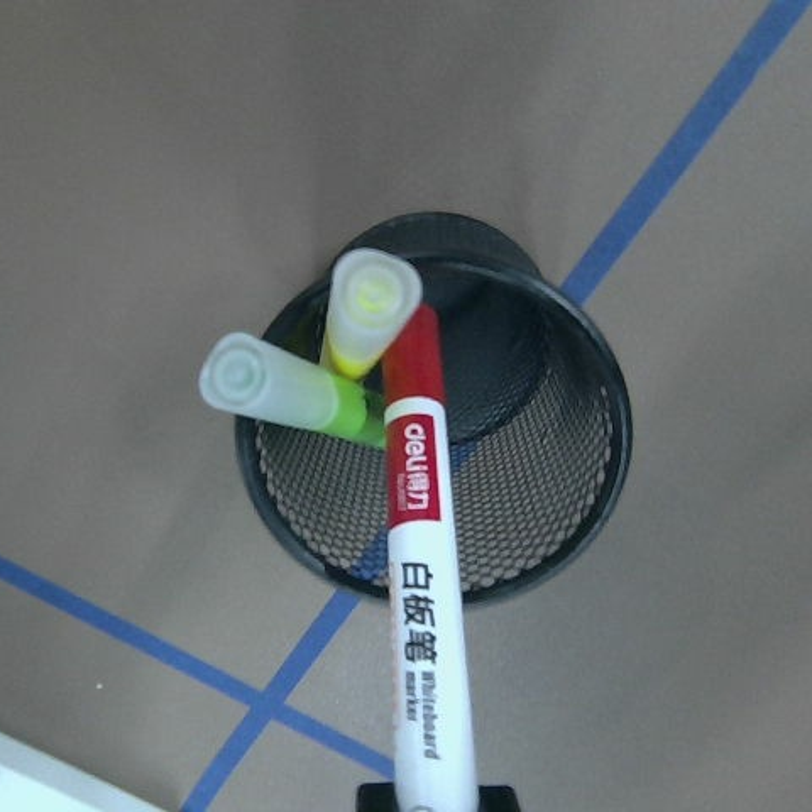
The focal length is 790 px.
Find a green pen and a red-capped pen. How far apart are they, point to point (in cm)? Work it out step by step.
Green pen: at (283, 386), depth ≈ 15.7 cm
Red-capped pen: at (416, 652), depth ≈ 14.9 cm
Offset across the image ≈ 5.7 cm
Depth offset = 15.7 - 14.9 = 0.8 cm
Straight-line distance = √(offset across the image² + depth offset²) = √(5.7² + 0.8²) = 5.8 cm
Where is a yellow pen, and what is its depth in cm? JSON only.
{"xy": [361, 315], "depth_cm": 15.5}
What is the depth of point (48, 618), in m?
0.32
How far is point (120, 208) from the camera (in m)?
0.26
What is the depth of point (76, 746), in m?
0.34
